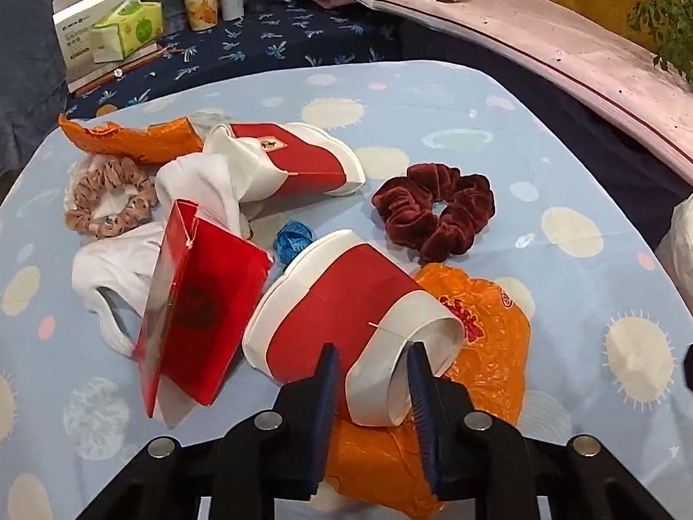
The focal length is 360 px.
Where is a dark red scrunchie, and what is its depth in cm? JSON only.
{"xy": [405, 201], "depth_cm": 21.9}
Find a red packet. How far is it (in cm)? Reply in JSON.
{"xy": [210, 276], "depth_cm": 16.1}
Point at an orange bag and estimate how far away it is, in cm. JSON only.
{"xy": [376, 466], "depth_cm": 12.2}
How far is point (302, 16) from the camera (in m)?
0.72
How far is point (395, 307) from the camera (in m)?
0.13
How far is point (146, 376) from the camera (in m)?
0.14
